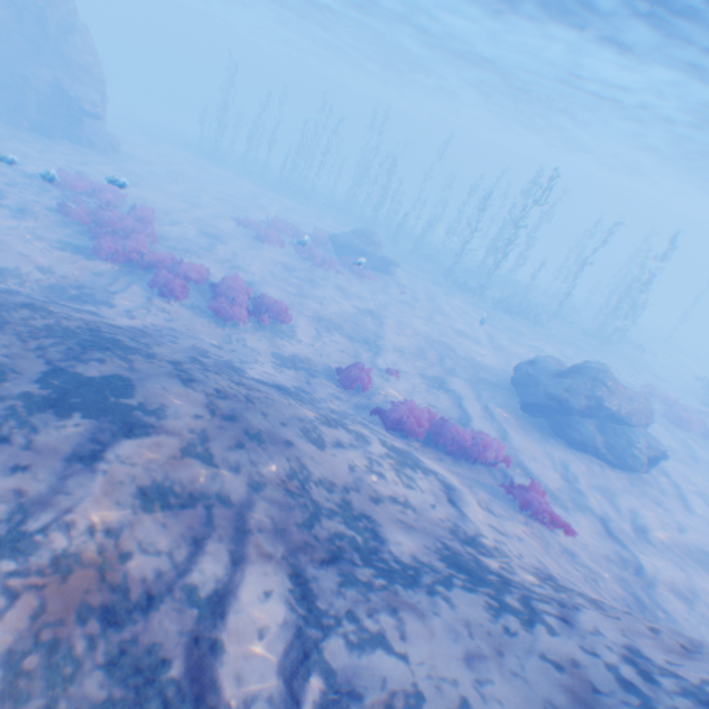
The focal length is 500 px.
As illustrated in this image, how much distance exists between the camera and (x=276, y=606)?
4.33m

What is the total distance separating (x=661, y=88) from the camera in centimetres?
2578

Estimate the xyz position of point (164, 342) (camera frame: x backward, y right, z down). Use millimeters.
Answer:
(-9533, -3770, -228)

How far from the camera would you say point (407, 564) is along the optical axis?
5.37 meters

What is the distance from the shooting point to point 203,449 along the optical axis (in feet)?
18.4

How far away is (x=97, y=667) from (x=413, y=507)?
4.56 metres

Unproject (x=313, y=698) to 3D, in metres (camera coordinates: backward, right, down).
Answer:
(-3.79, -0.33, 2.72)

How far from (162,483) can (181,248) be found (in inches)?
595

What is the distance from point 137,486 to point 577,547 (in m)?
8.63

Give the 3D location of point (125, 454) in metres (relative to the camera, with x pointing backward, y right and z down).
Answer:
(-4.99, -2.42, 1.06)

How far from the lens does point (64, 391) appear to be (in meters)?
5.51

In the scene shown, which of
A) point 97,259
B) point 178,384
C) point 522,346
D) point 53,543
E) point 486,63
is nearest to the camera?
point 53,543

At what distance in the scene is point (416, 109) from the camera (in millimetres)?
76614

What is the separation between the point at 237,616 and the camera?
13.6 ft

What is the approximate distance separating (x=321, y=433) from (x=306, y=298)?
38.4 feet

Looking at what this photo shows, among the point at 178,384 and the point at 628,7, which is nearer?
the point at 178,384

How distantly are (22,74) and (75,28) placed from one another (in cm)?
469

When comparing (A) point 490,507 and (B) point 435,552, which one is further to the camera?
(A) point 490,507

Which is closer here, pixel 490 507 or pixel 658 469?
pixel 490 507

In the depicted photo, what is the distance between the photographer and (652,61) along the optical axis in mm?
22915

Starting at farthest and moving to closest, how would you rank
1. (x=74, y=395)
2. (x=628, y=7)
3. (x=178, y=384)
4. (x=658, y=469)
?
(x=628, y=7) → (x=658, y=469) → (x=178, y=384) → (x=74, y=395)

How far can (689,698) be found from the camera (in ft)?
12.9

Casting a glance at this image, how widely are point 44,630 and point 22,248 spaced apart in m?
12.8
